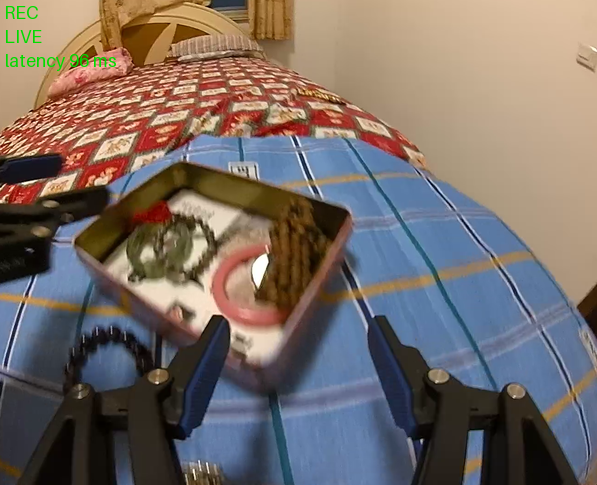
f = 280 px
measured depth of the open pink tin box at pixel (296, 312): 15.0 cm.
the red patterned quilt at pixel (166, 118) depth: 49.2 cm.
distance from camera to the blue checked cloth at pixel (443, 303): 20.6 cm.
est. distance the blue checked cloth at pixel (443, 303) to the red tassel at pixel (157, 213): 25.8 cm.
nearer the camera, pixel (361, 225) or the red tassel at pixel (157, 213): The red tassel at pixel (157, 213).
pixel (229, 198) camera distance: 28.1 cm.
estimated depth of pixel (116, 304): 19.3 cm.
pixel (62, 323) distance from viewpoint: 16.7 cm.
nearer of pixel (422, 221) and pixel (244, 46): Pixel (422, 221).
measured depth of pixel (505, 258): 23.6 cm.
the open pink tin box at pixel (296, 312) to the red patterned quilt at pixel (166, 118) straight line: 52.3 cm.
